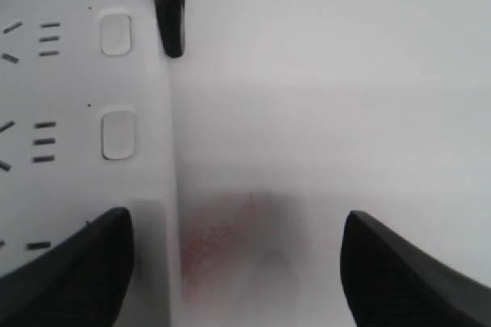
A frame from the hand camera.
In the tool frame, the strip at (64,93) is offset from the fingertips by 6.2 centimetres left, 4.2 centimetres up and 4.4 centimetres forward.
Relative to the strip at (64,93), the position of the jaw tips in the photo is lower.
